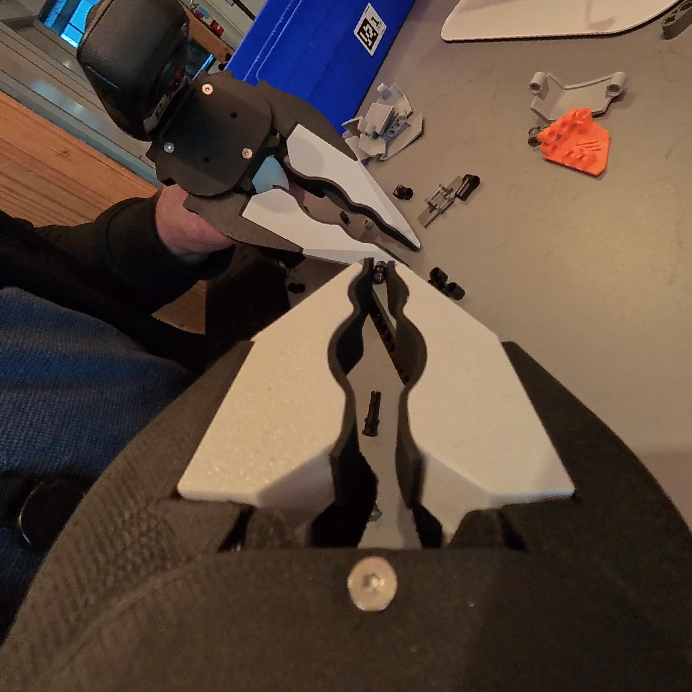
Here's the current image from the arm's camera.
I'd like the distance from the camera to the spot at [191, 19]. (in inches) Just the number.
151.3

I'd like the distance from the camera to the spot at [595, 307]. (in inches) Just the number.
6.3

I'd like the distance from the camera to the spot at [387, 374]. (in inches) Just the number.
9.2

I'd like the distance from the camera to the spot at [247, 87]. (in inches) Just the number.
8.9

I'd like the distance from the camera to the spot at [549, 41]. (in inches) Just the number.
9.3

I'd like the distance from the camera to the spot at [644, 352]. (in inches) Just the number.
5.5

